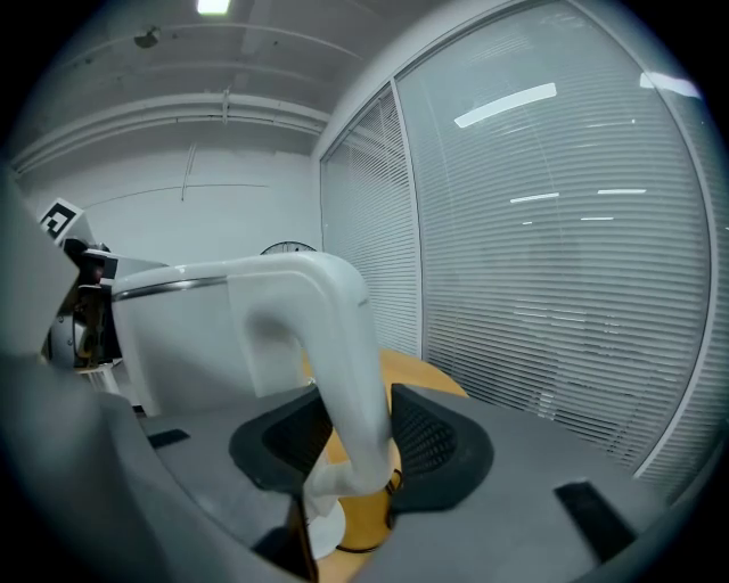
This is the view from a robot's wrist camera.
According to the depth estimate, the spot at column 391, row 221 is 88 cm from the camera.
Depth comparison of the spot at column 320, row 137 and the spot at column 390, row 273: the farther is the spot at column 320, row 137.
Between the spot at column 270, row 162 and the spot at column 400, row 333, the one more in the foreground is the spot at column 400, row 333.
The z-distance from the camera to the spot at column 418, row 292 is 77 cm.
